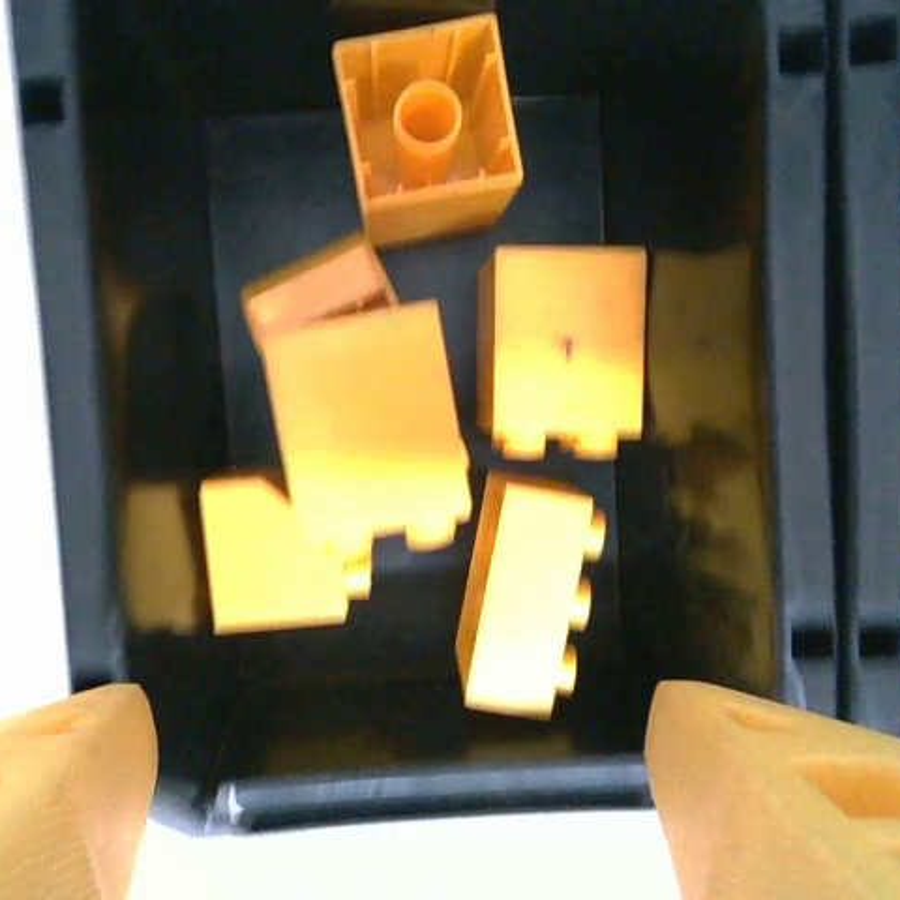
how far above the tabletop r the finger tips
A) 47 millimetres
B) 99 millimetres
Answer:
B) 99 millimetres
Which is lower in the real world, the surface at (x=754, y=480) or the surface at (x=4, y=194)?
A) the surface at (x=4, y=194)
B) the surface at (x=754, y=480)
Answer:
A) the surface at (x=4, y=194)
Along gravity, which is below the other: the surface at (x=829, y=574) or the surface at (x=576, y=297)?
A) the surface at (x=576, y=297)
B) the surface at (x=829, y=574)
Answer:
A) the surface at (x=576, y=297)
